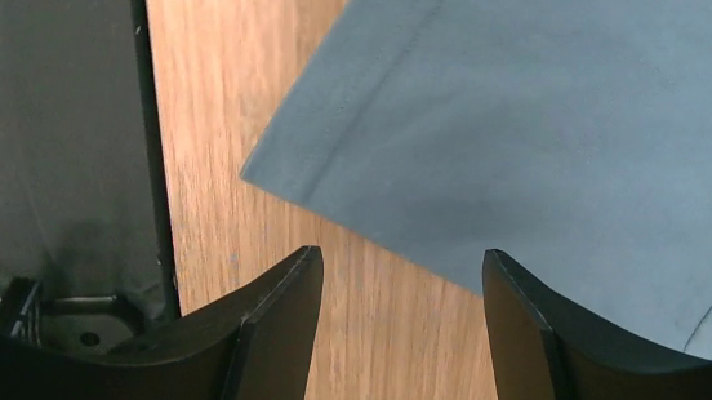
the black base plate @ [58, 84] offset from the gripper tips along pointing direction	4.2 centimeters
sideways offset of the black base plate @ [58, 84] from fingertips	10.4 centimeters left
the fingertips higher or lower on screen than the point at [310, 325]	higher
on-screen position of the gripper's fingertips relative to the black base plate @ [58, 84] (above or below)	below
